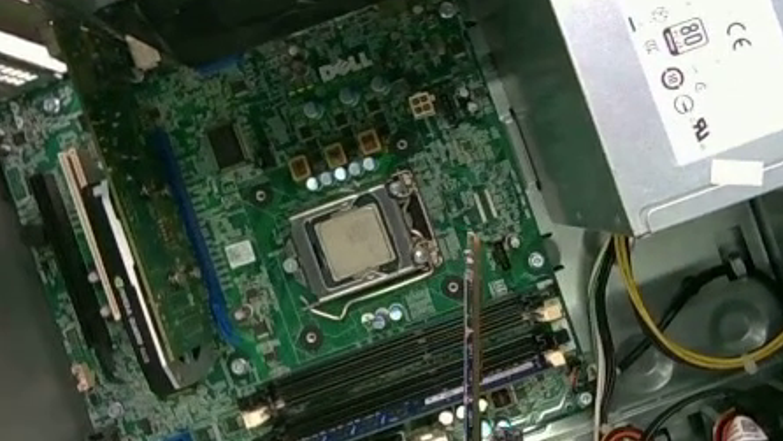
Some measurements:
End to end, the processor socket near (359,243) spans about 67mm.
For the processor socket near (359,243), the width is 45mm.
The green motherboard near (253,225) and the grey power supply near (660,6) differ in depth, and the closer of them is the grey power supply.
